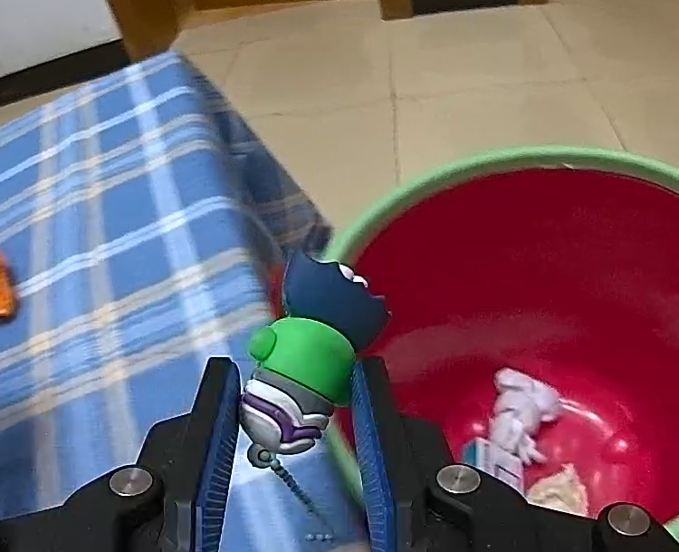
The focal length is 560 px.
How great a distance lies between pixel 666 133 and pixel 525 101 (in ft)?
1.141

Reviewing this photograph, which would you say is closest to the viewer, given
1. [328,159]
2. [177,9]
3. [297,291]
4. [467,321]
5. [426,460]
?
[426,460]

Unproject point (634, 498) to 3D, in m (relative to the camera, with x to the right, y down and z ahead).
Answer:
(0.232, 0.177, 0.372)

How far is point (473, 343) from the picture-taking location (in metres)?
0.428

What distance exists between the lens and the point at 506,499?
0.246ft

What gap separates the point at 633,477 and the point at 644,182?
24.5cm

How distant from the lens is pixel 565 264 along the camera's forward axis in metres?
0.361

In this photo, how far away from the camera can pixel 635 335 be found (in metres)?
0.367

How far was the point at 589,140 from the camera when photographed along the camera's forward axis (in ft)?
3.608

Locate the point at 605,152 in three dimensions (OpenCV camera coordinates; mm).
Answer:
(157, -69, 297)

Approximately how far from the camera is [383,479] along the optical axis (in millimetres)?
83

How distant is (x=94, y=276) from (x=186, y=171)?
0.087m

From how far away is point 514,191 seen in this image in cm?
32.9

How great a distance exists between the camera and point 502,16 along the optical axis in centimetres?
151.9

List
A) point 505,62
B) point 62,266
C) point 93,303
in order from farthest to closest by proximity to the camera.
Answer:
point 505,62, point 62,266, point 93,303

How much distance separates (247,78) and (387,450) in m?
1.608

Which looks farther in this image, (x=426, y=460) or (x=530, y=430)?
(x=530, y=430)

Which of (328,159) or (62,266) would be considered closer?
(62,266)

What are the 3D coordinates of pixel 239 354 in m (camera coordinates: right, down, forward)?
(-0.041, 0.032, 0.225)

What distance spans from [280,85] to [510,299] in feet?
4.079

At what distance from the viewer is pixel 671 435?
354 millimetres

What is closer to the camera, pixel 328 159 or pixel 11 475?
pixel 11 475

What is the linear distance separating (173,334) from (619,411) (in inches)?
14.43
